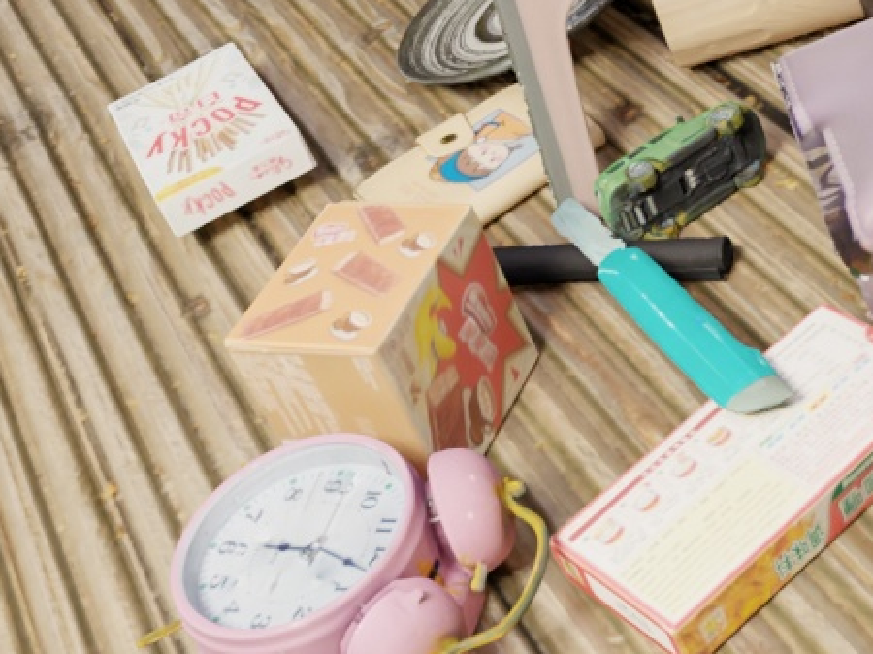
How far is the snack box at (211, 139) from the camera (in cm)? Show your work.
Edges: (141, 181), (284, 107)
Actual span across the line of sight ~ 9.2 cm
Span in the image = sqrt((284 - 141)**2 + (181 - 107)**2) = 161 px
Focal length ~ 1780 px
Depth = focal length * actual span / span in the image = 1780 * 9.2 / 161 = 101.7 cm
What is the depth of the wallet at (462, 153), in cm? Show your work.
Edges: (357, 198), (527, 107)
Actual span across the line of sight ~ 10.2 cm
Span in the image = sqrt((527 - 357)**2 + (198 - 107)**2) = 193 px
Depth = focal length * actual span / span in the image = 1780 * 10.2 / 193 = 94.1 cm
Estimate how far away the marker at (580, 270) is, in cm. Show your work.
Edges: (501, 268), (737, 257)
Actual span across the line of sight ~ 11.2 cm
Span in the image = sqrt((737 - 501)**2 + (268 - 257)**2) = 236 px
Depth = focal length * actual span / span in the image = 1780 * 11.2 / 236 = 84.5 cm
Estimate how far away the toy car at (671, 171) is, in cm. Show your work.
Edges: (604, 222), (763, 127)
Actual span across the line of sight ~ 9.0 cm
Span in the image = sqrt((763 - 604)**2 + (222 - 127)**2) = 185 px
Depth = focal length * actual span / span in the image = 1780 * 9.0 / 185 = 86.6 cm
